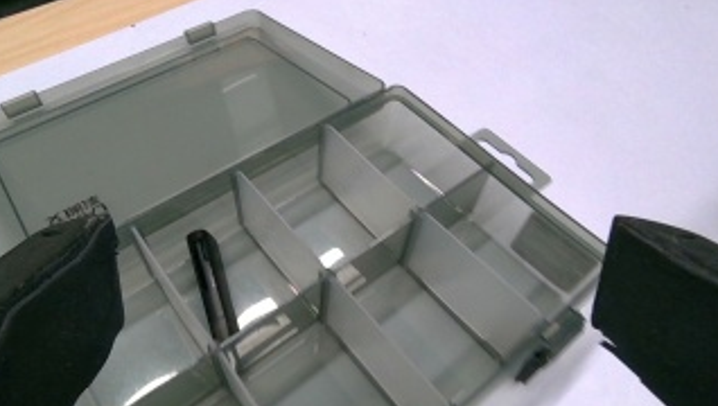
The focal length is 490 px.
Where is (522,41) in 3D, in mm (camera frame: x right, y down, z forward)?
(113, -112, 356)

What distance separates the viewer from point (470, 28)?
1.183ft

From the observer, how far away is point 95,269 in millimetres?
80

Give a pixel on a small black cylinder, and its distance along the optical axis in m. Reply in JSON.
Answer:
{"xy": [211, 287], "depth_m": 0.209}

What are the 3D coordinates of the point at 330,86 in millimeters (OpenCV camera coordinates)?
(-17, -67, 286)

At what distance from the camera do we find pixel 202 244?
0.714 ft

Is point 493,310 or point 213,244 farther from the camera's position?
point 213,244

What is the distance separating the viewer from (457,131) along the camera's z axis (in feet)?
0.769

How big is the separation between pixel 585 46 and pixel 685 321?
331 mm

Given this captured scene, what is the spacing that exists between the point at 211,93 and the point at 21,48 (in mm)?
148

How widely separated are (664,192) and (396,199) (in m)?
0.167

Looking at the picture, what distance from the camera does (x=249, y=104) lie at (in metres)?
0.285

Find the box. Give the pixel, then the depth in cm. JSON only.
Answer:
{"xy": [375, 343], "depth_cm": 17.6}

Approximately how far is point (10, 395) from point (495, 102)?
0.981ft

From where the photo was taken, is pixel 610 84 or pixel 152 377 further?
pixel 610 84

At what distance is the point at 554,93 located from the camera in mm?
325

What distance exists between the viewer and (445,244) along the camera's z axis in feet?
0.653

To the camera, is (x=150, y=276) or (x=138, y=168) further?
(x=138, y=168)

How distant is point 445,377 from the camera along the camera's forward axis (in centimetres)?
20.1
